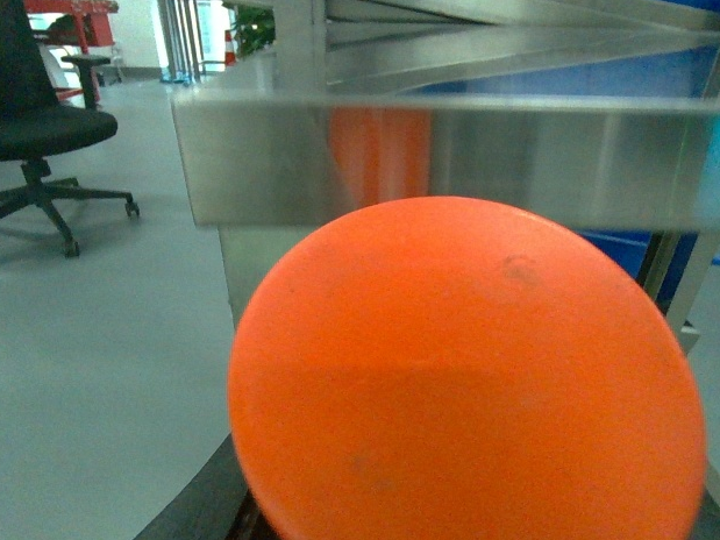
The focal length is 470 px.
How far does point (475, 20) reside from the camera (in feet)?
2.230

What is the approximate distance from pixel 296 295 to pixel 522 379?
33 mm

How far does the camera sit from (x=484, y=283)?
0.066m

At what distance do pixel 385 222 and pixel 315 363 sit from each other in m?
0.026

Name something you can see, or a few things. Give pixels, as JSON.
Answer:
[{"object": "black office chair", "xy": [44, 127]}]

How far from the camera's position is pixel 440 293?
65 millimetres

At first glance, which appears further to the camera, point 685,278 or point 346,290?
point 685,278

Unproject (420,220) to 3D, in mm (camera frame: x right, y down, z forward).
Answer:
(10, -8, 75)

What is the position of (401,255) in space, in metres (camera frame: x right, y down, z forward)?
(0.006, -0.002, 0.070)

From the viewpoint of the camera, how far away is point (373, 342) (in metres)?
0.063

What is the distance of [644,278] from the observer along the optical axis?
33.49 inches

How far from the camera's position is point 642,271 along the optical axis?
85.9 cm

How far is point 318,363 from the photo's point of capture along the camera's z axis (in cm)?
6.3

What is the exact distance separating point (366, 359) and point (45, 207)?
208.9 centimetres

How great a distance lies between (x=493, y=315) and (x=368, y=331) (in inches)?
0.68

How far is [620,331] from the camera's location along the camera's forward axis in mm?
62
